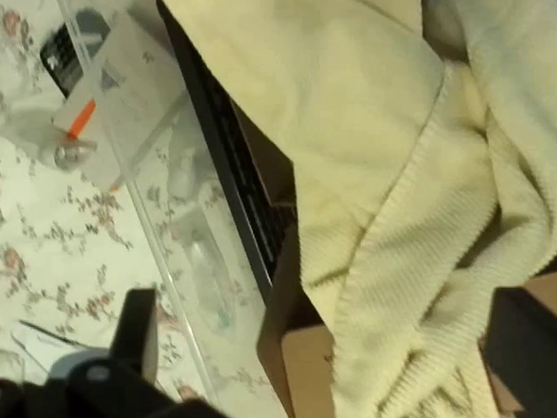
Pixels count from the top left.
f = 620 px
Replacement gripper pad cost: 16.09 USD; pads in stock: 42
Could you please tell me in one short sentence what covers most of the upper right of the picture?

It is a pale yellow, ribbed cloth that looks like a towel.

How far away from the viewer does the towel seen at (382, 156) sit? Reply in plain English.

From where the picture was taken, the towel seen at (382, 156) is about 0.496 m away.

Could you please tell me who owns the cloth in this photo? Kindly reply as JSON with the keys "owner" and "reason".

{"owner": null, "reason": "The photo can't show who owns it."}

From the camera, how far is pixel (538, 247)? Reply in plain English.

In this image, the depth of pixel (538, 247) is roughly 0.477 m.

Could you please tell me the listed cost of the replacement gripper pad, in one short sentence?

The replacement gripper pad costs 16.09 USD.

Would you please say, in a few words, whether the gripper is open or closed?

The gripper is open.

